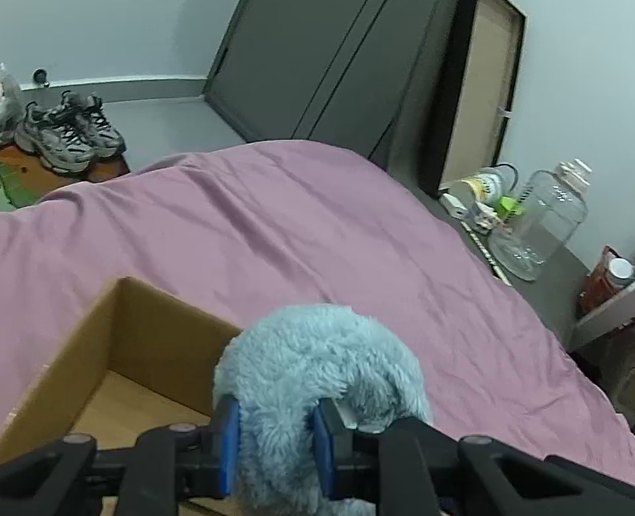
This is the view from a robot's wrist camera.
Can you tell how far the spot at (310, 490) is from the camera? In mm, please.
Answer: 125 millimetres
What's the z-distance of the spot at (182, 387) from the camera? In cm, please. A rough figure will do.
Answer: 31 centimetres
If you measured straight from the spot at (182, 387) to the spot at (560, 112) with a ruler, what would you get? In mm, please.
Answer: 1014 millimetres
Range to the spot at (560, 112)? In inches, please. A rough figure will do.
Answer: 38 inches
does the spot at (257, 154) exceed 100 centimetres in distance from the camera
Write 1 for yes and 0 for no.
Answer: 0
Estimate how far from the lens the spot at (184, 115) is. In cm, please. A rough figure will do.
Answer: 152 centimetres
